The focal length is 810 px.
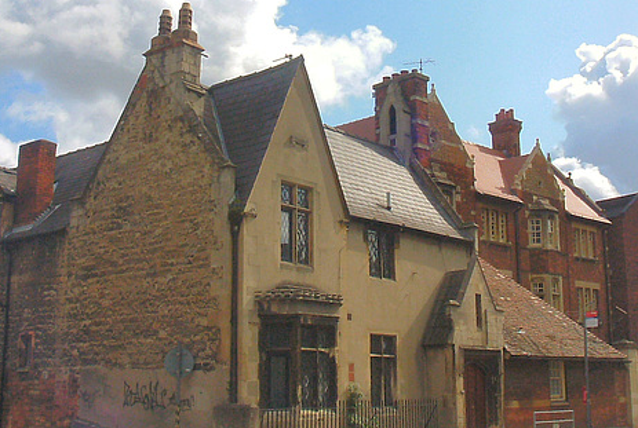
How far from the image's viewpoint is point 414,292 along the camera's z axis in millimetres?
23463

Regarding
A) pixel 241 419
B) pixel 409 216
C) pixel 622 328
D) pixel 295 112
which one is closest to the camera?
pixel 241 419

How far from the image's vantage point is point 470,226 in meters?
25.7

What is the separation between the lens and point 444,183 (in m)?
29.0

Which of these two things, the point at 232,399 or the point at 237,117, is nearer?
the point at 232,399

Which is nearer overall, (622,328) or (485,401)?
(485,401)

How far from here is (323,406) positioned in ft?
63.7

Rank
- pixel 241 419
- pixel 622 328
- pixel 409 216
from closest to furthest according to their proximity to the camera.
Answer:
1. pixel 241 419
2. pixel 409 216
3. pixel 622 328

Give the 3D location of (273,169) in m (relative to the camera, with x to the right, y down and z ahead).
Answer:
(-1.08, -1.05, 19.60)

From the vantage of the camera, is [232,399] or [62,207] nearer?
[232,399]

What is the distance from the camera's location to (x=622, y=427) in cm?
2848

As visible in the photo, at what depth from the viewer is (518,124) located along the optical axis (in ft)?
154

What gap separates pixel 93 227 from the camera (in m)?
22.3

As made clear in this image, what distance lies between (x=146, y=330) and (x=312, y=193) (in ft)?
17.4

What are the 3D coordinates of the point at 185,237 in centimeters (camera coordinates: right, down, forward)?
(-319, 56, 1963)

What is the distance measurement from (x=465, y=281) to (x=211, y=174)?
8.58 metres

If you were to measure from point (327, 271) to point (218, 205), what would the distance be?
11.2ft

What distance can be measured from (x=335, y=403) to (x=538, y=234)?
21.4 m

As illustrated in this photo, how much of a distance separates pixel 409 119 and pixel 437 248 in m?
6.69

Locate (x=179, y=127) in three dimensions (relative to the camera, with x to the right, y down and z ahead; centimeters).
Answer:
(-343, -214, 2035)

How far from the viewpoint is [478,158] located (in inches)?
1594

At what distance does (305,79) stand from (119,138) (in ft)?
17.3

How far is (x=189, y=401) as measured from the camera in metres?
18.6
